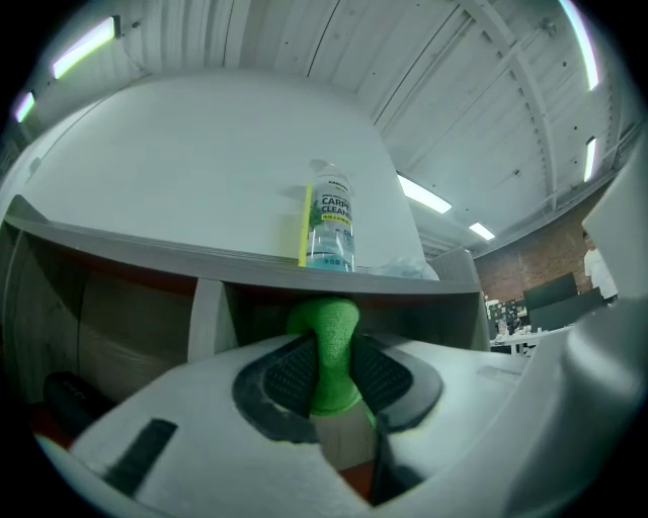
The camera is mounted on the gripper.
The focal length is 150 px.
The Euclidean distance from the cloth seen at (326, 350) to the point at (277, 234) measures 17.3 centimetres.
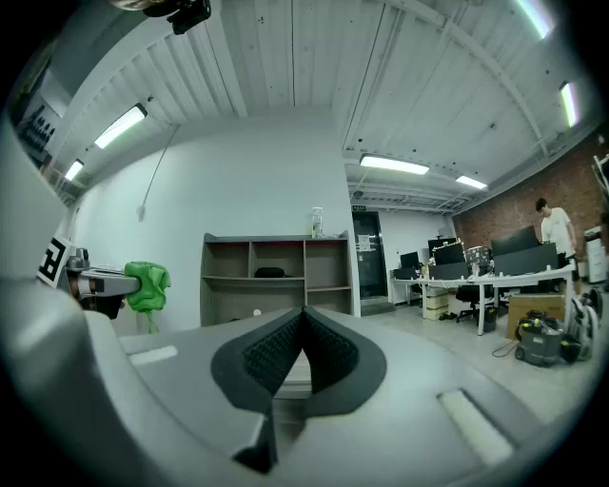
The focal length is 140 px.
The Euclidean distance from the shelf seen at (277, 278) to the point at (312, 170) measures 84.2 centimetres.
